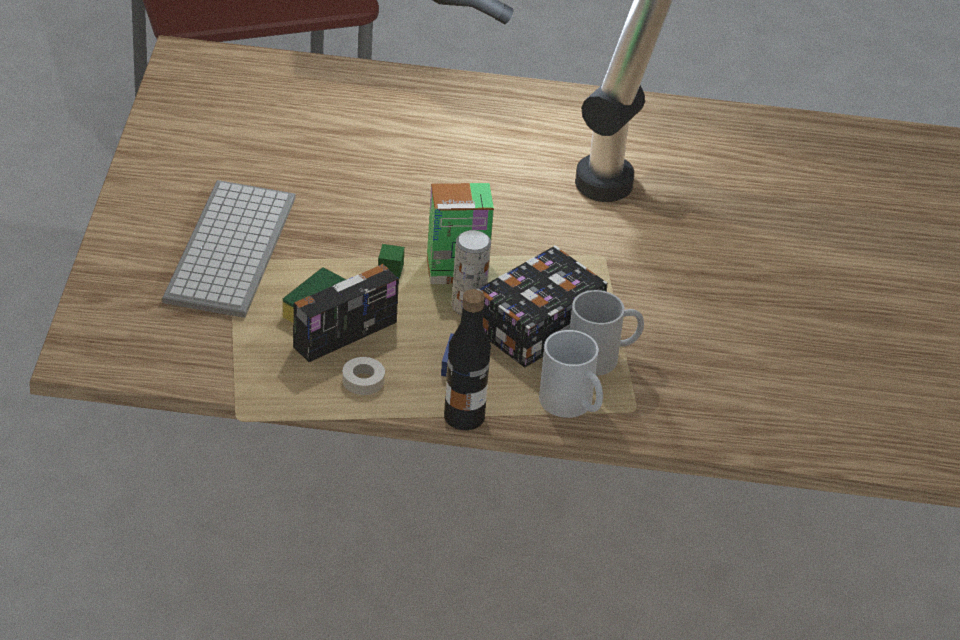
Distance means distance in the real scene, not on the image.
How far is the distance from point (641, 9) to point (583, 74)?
169.6 cm

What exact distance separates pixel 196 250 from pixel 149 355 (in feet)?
0.763

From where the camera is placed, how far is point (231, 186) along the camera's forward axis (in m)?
3.951

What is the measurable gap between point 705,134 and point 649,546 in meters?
0.750

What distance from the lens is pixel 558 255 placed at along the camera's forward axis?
3772mm

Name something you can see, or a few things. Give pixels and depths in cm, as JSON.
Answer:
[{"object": "mug", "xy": [604, 325], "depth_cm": 362.5}]

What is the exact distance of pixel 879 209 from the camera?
4038 mm

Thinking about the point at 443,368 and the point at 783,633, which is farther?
the point at 783,633

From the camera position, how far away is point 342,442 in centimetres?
453.2

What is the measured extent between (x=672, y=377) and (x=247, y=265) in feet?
2.222

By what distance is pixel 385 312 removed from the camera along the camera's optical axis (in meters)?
3.720

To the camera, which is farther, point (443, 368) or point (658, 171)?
point (658, 171)

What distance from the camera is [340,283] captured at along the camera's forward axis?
12.063 ft

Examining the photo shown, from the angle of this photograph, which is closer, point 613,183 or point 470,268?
point 470,268

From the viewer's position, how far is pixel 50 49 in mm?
5404

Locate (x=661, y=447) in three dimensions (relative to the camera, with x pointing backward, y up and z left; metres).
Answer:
(-3.584, -0.185, -0.263)

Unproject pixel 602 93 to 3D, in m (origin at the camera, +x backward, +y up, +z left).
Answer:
(-3.895, 0.357, -0.193)

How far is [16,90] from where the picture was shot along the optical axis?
528.4 centimetres
